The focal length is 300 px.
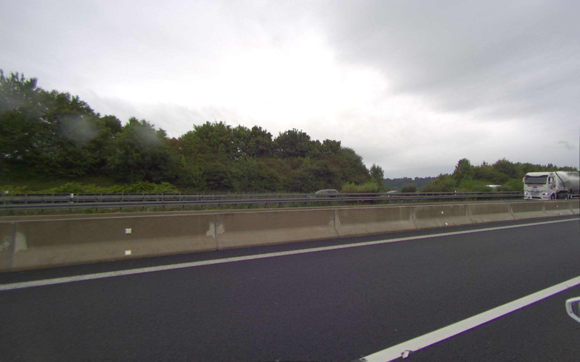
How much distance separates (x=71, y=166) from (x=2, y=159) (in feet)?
21.9

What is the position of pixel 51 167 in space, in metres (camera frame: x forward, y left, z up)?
(36.35, 29.45, 1.87)

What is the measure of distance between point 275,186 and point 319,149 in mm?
22067

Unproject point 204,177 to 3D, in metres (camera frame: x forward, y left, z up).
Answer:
(43.58, 12.79, 0.74)

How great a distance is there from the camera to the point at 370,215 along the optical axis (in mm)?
9469

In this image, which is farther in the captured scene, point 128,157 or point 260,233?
point 128,157

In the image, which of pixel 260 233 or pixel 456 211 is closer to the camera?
pixel 260 233

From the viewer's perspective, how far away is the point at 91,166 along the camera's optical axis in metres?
39.8

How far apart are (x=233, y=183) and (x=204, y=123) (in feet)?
42.8

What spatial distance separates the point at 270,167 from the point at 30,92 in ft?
105

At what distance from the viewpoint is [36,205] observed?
17.2 metres

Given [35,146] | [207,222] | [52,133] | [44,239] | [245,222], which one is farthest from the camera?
[52,133]

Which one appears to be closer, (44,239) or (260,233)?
(44,239)

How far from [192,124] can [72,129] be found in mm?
16843

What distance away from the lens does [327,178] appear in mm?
54730

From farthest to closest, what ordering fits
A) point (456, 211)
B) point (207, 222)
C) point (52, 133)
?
point (52, 133)
point (456, 211)
point (207, 222)

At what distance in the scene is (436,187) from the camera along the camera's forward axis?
37602 millimetres

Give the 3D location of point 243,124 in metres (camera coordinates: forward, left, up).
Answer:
(55.88, 9.08, 10.56)

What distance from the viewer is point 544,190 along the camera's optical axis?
36.1 metres

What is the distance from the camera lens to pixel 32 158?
36092 mm

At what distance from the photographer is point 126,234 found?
6018 mm

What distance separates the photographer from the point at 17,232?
5.16m

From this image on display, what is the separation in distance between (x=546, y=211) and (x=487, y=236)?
10.8 m
